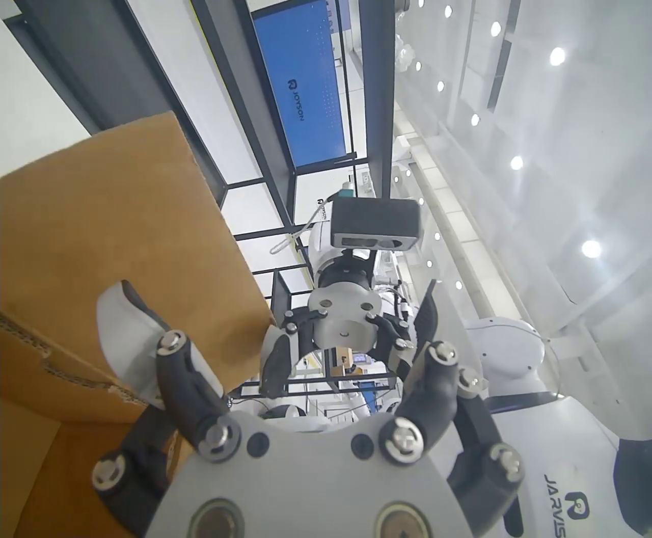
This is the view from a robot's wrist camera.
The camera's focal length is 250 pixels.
Need depth of point 337,64 from the camera.
A) 2.19 meters
B) 4.79 meters
Answer:
A) 2.19 meters
Tell me how far into the scene point 455,62 sits, measured from the camera.
A) 1.35 meters
B) 4.03 meters
C) 0.78 meters
D) 2.33 meters
Answer:
B) 4.03 meters
From the camera's point of view, which is nearer: point 254,51 or point 486,250?
A) point 254,51
B) point 486,250
Answer:
A) point 254,51
Point 508,419 is how far from the camera?
A) 0.36 meters
B) 1.49 meters
C) 0.73 meters
D) 0.17 meters
Answer:
A) 0.36 meters
does the camera sit more than 8 meters from point 483,105
A) Yes
B) No
Answer:
B) No
From this vantage point, how far off is point 492,97?
A) 8.35 meters
B) 3.92 meters
C) 17.78 meters
D) 37.85 meters
Answer:
B) 3.92 meters
